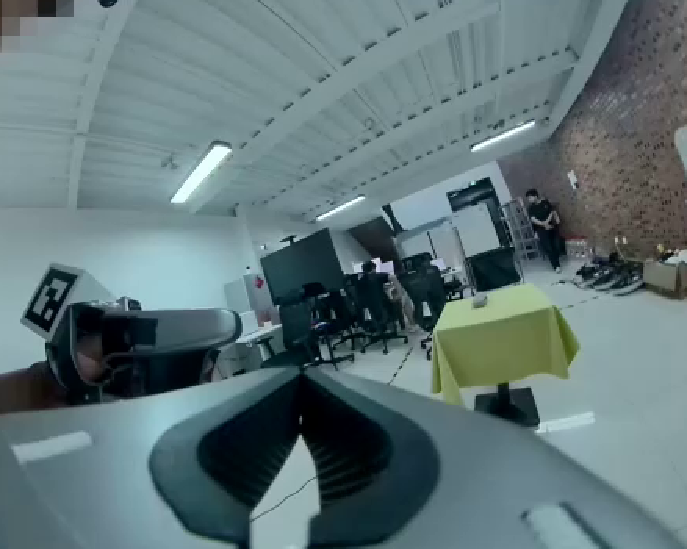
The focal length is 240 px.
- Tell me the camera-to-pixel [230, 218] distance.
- Approximately 12.4 ft.
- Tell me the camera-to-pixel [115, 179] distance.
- Approximately 6.1 ft.
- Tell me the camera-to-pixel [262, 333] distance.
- Approximately 8.2 ft.
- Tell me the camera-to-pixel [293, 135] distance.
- Approximately 8.2 ft.
